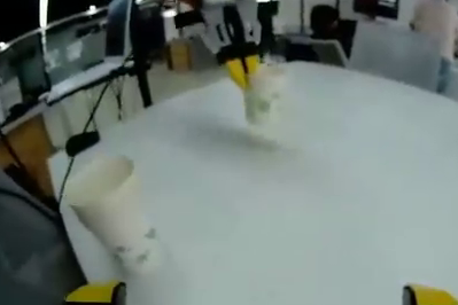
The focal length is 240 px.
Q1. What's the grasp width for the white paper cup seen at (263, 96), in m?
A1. I'd estimate 0.054 metres.

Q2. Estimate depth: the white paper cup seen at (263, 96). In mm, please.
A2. That's 318 millimetres.

